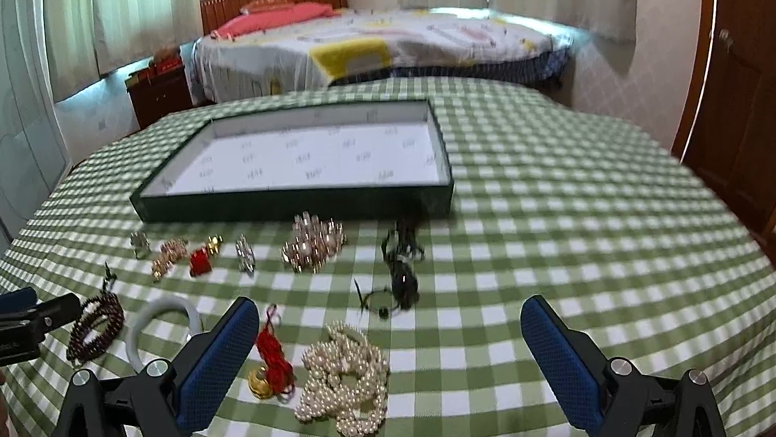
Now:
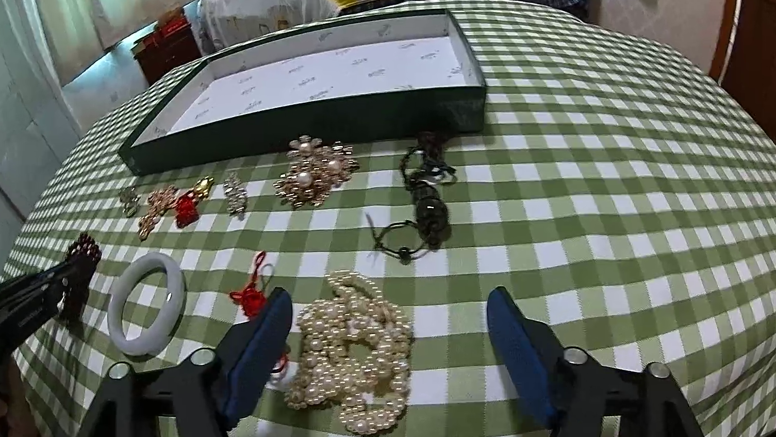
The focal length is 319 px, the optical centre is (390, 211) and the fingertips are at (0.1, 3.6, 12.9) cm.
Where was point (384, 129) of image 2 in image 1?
[369, 210]
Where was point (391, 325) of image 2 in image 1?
[374, 361]
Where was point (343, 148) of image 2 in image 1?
[336, 225]
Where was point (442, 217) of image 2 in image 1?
[413, 284]
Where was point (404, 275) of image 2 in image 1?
[383, 328]
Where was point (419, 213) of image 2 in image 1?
[395, 281]
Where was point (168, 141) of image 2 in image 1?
[181, 199]
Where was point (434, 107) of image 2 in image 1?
[410, 195]
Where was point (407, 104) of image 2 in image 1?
[388, 194]
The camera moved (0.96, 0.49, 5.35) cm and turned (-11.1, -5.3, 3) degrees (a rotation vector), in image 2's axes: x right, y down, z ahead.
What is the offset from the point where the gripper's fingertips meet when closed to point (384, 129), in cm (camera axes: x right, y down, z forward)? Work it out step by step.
Match in image 1: (369, 210)
Lens distortion: too large to triangulate
Depth ≈ 20.7 cm
Right of the camera = (x - centre x) · depth / focal length = (384 - 390) · 20.7 / 319 = -0.4 cm
Down from the camera = (y - centre y) · depth / focal length = (129 - 211) · 20.7 / 319 = -5.3 cm
From the fingertips = (right, down, depth) - fingertips = (-0.4, -5.3, 20.7) - (0.1, 3.6, 12.9) = (-0.5, -8.9, 7.8) cm
Would closing now pinch that exact spot? no
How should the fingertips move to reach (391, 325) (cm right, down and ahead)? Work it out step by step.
Match in image 1: (374, 361)
Lens distortion: too large to triangulate
Depth ≈ 12.2 cm
Right of the camera ≈ 0.0 cm
Down from the camera ≈ 4.6 cm
From the fingertips = (right, down, depth) - fingertips = (0.0, 4.6, 12.2) - (0.1, 3.6, 12.9) = (-0.1, 1.0, -0.7) cm
Would closing now pinch that exact spot? yes
